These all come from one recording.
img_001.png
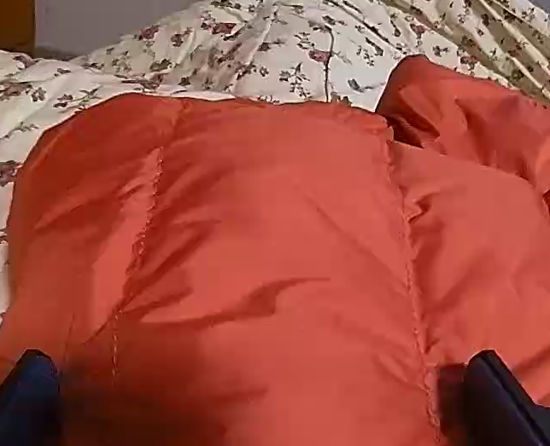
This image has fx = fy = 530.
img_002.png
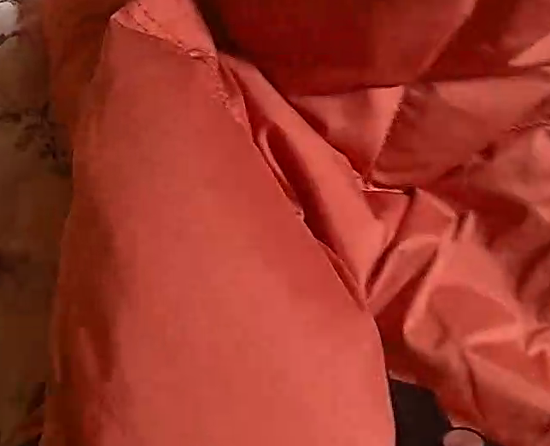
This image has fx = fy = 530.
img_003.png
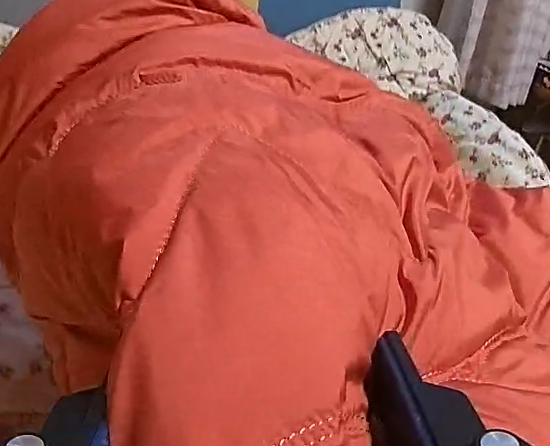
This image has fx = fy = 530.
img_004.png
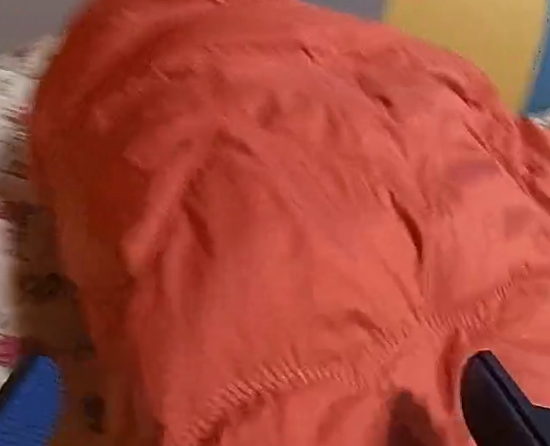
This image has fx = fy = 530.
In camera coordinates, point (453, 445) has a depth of 12cm.
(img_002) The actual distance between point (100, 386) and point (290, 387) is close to 3cm.
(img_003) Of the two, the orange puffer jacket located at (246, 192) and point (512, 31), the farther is point (512, 31).
